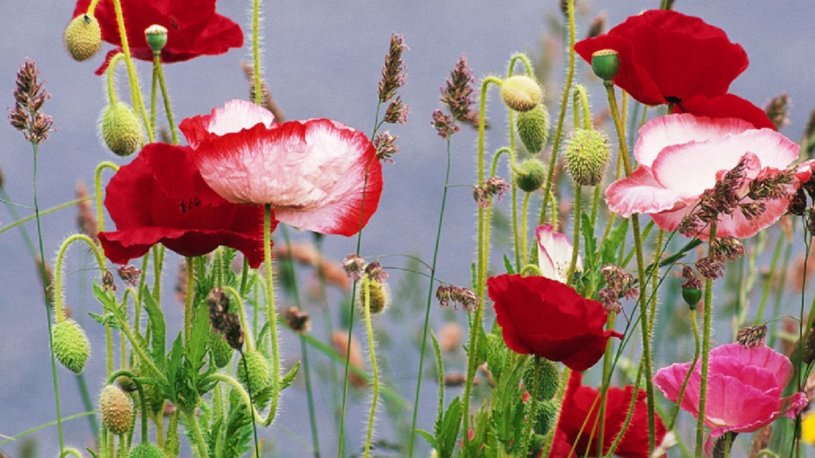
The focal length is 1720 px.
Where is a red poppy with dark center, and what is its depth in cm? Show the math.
Location: (677, 63)
Endpoints: (581, 41), (774, 125)
Apparent size = √((774 − 581)² + (125 − 41)²) = 210 px
True size ≈ 7.5 cm
Distance = focal length × true size / apparent size = 1720 × 7.5 / 210 = 61.4 cm
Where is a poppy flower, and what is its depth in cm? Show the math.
Location: (288, 166)
Endpoints: (179, 126), (378, 198)
Apparent size = √((378 − 179)² + (198 − 126)²) = 212 px
True size ≈ 7.2 cm
Distance = focal length × true size / apparent size = 1720 × 7.2 / 212 = 58.4 cm
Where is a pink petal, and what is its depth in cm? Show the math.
Location: (681, 133)
Endpoints: (634, 146), (746, 121)
Apparent size = √((746 − 634)² + (146 − 121)²) = 115 px
True size ≈ 4.1 cm
Distance = focal length × true size / apparent size = 1720 × 4.1 / 115 = 61.3 cm
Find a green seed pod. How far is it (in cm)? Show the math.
Location: (588, 156)
Endpoints: (587, 185), (588, 129)
Apparent size = √((588 − 587)² + (185 − 129)²) = 56 px
True size ≈ 2.0 cm
Distance = focal length × true size / apparent size = 1720 × 2.0 / 56 = 61.4 cm
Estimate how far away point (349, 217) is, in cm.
61.1
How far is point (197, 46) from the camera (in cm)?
70.6
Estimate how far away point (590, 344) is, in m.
0.60
